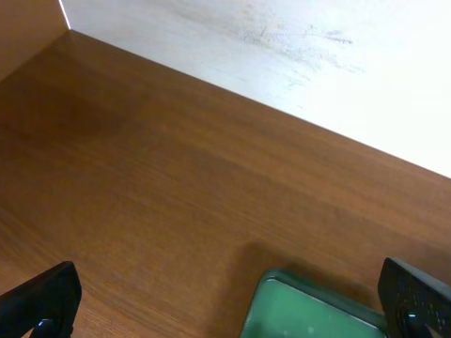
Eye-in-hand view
<question>How far to the left or right of where the gripper is pointing is the green tray at (297, 309)? Tell me briefly.</question>
<answer>Probably 8.4 cm right.</answer>
<question>Give me the range from the camera to the green tray at (297, 309). Tell me briefly.</question>
<answer>Around 39.1 cm.</answer>
<question>In the picture from the camera on the wrist, what's the up/down difference between the green tray at (297, 309) and the gripper's direction line? Tell me briefly.</question>
<answer>It's 26.1 cm down.</answer>
